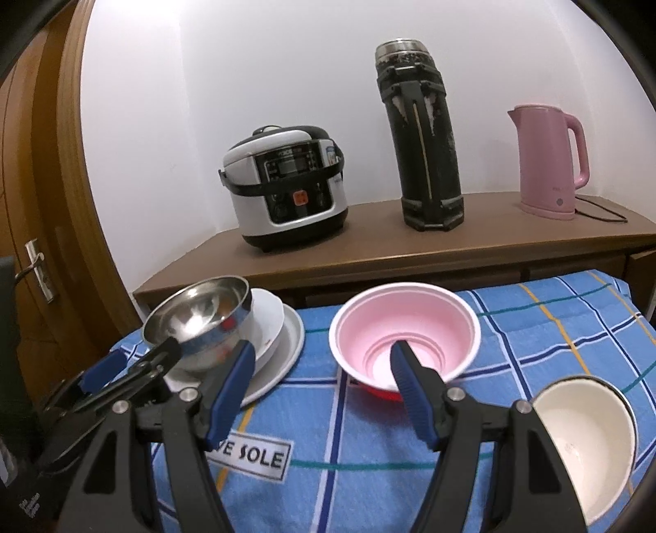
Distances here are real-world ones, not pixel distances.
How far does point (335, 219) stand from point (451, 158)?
0.736 feet

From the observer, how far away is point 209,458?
15.2 cm

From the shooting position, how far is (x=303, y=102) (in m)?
0.565

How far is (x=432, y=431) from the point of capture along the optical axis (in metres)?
0.061

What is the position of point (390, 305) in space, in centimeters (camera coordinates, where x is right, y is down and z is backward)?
(6.7, 2.4, -23.0)

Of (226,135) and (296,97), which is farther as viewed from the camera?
(226,135)

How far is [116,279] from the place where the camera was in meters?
0.384

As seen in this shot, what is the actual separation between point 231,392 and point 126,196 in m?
0.567

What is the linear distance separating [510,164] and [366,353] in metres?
0.731

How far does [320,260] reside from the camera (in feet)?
1.154

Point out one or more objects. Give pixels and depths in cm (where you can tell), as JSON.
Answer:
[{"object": "steel bowl", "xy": [196, 320], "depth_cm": 26.4}, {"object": "blue checked cloth", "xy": [533, 348]}, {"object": "cream bowl", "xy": [582, 439]}]

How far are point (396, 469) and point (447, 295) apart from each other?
148mm

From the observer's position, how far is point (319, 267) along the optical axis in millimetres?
334

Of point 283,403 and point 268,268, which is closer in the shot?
point 283,403

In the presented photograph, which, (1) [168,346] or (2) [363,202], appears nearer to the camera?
(1) [168,346]

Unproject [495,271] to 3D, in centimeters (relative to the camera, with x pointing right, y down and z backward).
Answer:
(24.7, -1.3, -29.2)

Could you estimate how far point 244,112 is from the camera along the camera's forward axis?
595 millimetres

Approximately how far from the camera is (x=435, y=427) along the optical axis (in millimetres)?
61
